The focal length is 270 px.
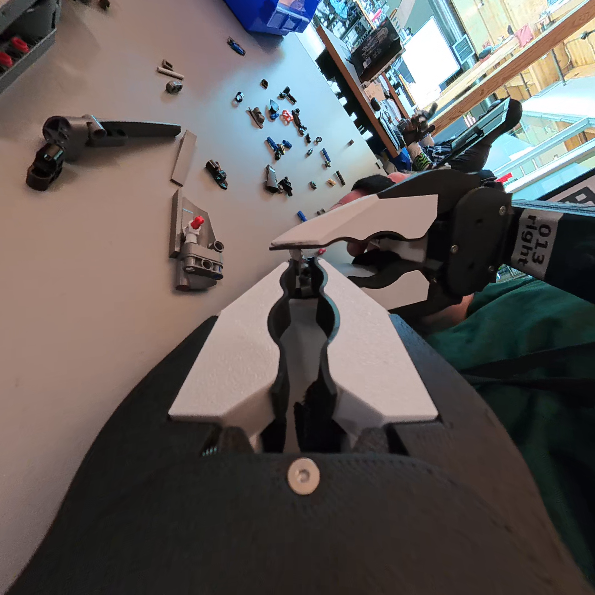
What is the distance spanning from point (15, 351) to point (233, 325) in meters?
0.081

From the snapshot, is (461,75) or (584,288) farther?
(461,75)

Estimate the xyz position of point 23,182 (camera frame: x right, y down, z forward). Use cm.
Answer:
(-12.1, -5.1, 12.0)

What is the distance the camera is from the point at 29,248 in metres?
0.113

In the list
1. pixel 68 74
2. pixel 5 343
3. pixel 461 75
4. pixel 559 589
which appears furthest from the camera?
pixel 461 75

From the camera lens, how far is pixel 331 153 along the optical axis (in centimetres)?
43.2

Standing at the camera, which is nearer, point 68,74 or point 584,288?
point 584,288

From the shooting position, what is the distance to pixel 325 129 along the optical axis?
0.456 metres

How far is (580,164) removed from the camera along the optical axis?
329.4cm

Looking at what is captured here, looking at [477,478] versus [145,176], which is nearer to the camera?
[477,478]

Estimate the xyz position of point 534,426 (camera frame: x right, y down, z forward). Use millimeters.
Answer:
(165, 89, 183)

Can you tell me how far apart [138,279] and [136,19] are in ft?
0.782

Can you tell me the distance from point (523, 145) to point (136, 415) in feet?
20.497

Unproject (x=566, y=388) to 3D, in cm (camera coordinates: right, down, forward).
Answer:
(19.4, 6.5, 18.9)

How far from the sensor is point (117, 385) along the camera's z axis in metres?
0.117

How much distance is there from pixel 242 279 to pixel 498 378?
223 mm

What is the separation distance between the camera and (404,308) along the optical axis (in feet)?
0.585

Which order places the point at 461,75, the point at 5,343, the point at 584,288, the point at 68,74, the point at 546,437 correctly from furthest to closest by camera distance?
1. the point at 461,75
2. the point at 546,437
3. the point at 68,74
4. the point at 584,288
5. the point at 5,343

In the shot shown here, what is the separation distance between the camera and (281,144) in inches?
12.42

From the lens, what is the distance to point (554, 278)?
0.146 meters

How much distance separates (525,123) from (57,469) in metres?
6.728

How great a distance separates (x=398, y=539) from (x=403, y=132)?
2.290m

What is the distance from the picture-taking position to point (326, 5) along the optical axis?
4.332 metres
